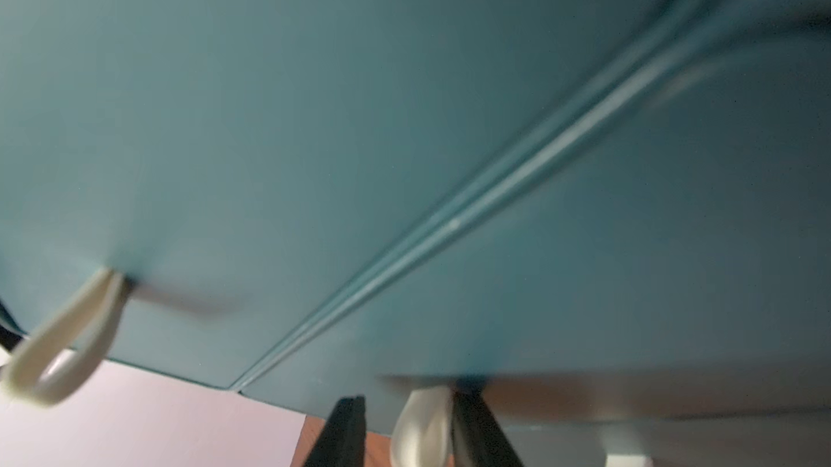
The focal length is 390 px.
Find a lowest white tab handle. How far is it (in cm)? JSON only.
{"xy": [56, 334], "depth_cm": 5.7}
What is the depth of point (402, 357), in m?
0.091
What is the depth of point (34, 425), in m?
0.496
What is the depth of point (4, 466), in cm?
48.1
